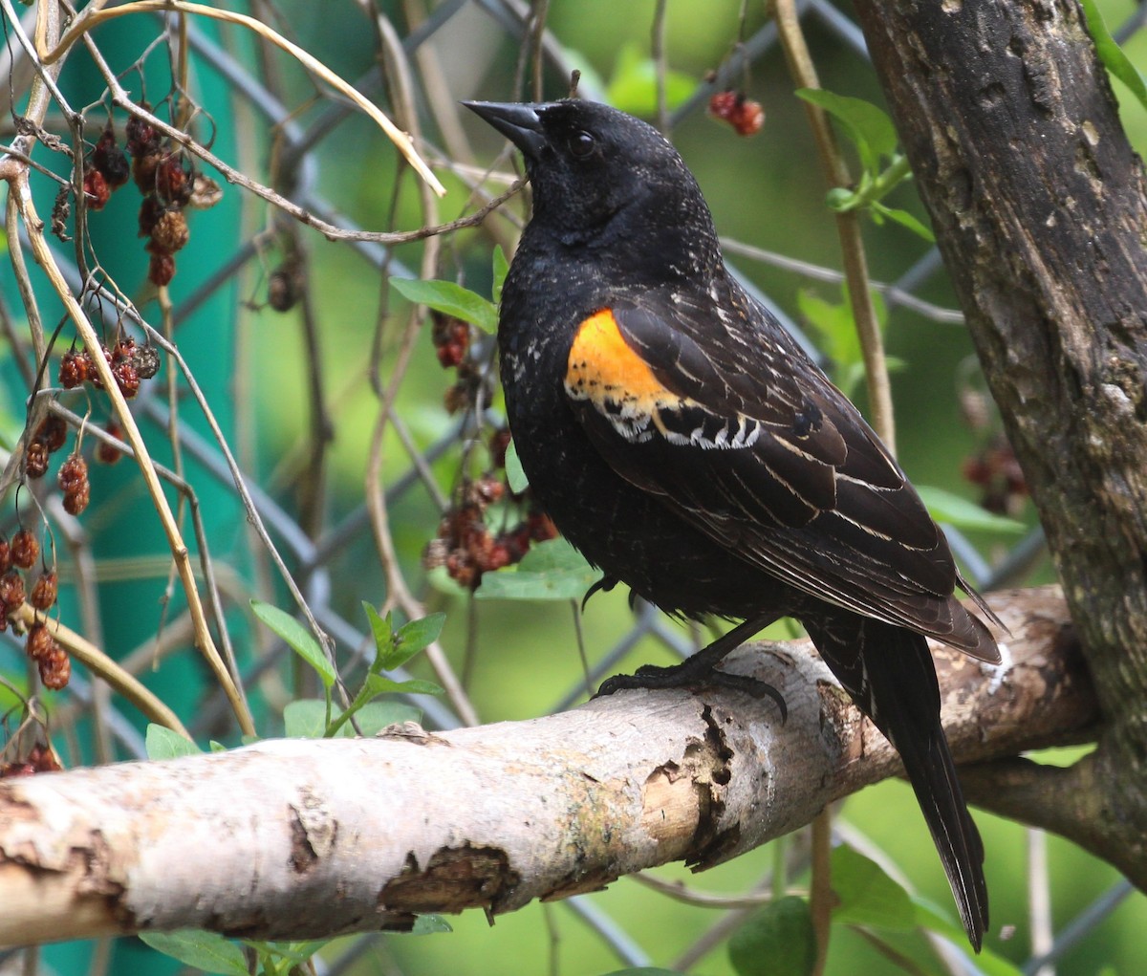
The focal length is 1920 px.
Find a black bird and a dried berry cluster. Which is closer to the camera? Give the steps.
Black bird: at (718, 444), depth ≈ 43.4 cm
Dried berry cluster: at (155, 187), depth ≈ 38.7 cm
Compare the depths: 38.7 < 43.4
Closer to the camera: dried berry cluster
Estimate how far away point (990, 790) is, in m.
0.48
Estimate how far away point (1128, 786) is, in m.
0.45
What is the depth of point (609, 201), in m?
0.47
